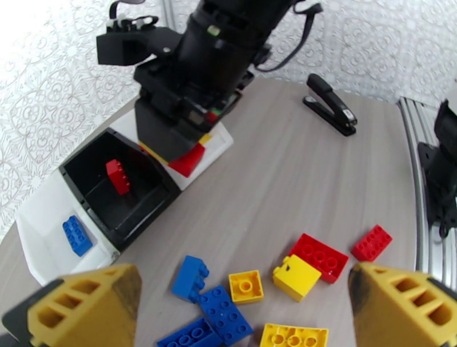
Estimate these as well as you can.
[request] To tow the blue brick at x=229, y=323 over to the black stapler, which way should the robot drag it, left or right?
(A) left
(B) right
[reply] (B)
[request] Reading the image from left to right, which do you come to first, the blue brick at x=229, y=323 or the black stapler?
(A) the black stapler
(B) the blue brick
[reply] (B)
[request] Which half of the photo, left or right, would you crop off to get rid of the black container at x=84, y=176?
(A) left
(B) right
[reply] (A)
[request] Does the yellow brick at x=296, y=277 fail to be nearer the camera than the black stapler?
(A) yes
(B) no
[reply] (B)
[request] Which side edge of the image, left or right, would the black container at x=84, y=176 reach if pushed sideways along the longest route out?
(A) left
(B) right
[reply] (B)
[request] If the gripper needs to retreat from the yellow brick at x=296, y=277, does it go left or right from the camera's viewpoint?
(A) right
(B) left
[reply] (B)
